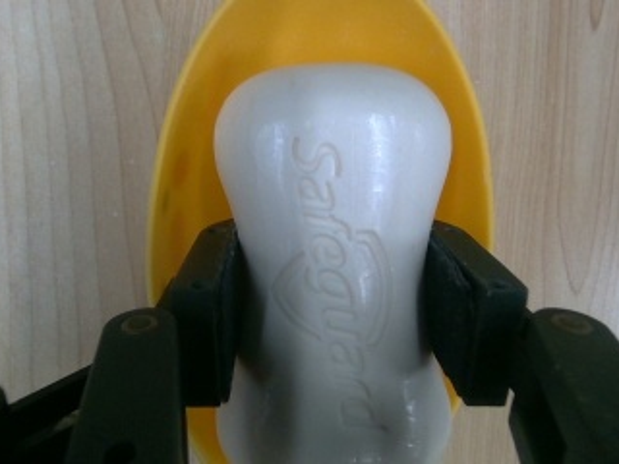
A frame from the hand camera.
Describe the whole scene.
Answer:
A white soap bar with the word Safeguard pressed into it is between two black gripper fingers. Beneath it is a yellow, rounded dish on a light wood-grain surface.
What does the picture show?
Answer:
A black gripper holds a white bar of Safeguard soap over a yellow dish.
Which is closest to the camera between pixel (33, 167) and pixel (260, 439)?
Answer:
pixel (260, 439)
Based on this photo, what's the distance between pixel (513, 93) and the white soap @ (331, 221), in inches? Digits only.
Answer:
4.8
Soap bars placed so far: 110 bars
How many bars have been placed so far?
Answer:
110 bars
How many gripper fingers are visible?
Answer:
Two gripper fingers
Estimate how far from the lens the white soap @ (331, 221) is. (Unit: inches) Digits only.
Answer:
2.7
